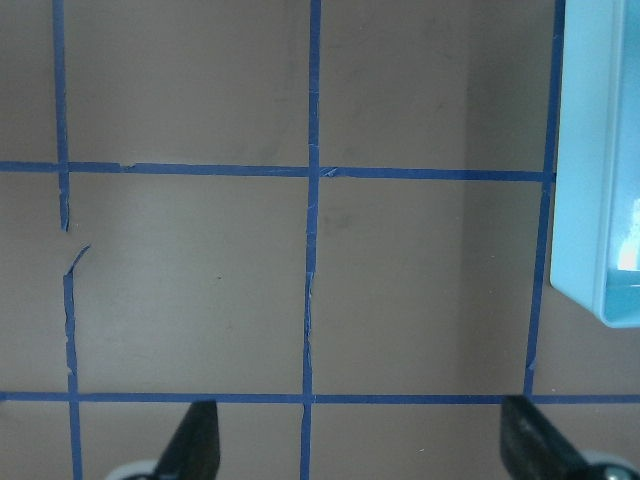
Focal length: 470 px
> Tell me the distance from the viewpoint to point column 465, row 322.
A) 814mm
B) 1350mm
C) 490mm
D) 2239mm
C) 490mm
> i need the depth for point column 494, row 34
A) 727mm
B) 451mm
B) 451mm
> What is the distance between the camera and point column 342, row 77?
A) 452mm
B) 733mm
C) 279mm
A) 452mm
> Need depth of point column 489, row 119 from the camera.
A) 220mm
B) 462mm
B) 462mm
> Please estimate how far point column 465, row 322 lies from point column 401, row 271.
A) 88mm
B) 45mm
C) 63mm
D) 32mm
A) 88mm
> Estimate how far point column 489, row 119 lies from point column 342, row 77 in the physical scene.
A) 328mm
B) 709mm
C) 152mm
C) 152mm
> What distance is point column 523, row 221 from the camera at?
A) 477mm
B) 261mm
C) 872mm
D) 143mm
A) 477mm
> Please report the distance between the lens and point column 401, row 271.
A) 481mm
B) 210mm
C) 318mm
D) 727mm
A) 481mm
